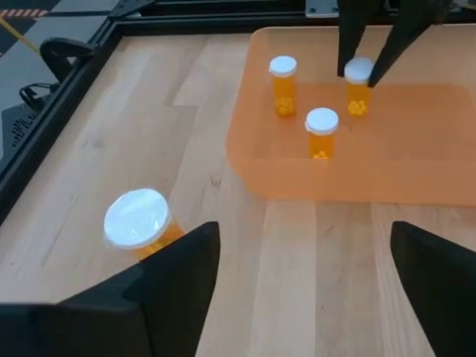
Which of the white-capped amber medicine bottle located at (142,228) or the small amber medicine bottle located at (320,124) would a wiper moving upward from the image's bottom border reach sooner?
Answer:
The white-capped amber medicine bottle.
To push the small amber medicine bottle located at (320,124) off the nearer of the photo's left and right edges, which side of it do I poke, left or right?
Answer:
Left.
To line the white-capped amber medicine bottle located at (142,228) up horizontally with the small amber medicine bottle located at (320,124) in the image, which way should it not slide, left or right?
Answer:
Left.
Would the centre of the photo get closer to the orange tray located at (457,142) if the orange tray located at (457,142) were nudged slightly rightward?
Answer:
No.
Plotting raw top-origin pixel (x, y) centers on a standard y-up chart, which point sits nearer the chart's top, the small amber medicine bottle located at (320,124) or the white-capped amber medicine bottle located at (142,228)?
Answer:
The white-capped amber medicine bottle.
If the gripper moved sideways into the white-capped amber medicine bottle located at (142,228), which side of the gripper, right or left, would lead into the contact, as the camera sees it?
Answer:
Left.
